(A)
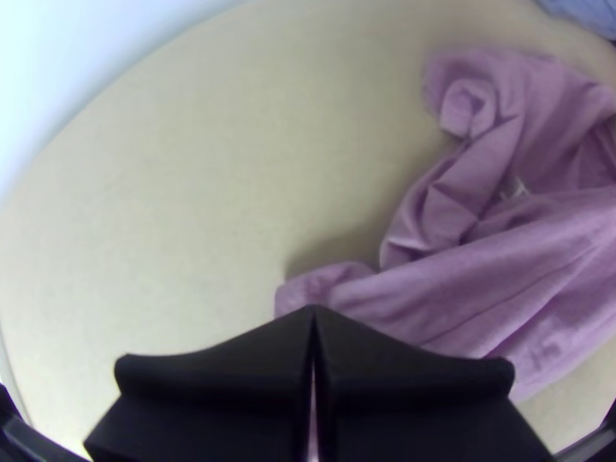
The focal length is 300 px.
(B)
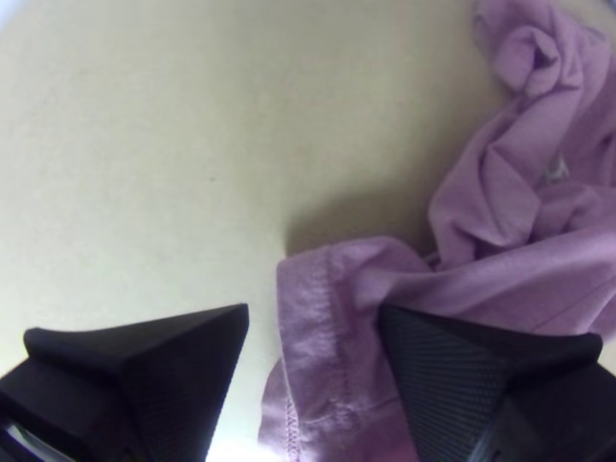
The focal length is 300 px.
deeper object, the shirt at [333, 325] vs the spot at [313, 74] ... spot at [313, 74]
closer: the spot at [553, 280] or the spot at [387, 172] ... spot at [553, 280]
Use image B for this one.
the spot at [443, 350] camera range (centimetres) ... 6.1
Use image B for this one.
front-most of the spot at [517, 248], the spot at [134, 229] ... spot at [517, 248]
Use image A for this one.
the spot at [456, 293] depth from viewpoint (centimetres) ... 13.8
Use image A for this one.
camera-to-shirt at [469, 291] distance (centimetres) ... 13.6
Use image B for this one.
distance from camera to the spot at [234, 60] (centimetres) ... 12.2
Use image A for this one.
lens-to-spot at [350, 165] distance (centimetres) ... 19.8
